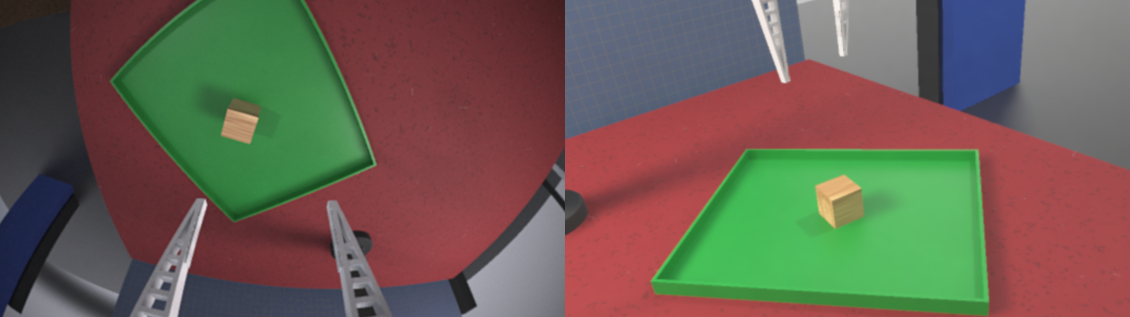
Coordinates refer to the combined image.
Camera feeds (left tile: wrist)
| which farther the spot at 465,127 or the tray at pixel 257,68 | the spot at 465,127 |
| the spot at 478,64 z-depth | 23 cm |
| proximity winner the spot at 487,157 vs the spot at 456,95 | the spot at 456,95 |
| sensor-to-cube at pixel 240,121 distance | 25 cm |
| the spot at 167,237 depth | 44 cm |
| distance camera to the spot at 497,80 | 24 cm |
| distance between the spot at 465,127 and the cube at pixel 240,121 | 35 cm |
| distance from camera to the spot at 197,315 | 47 cm |
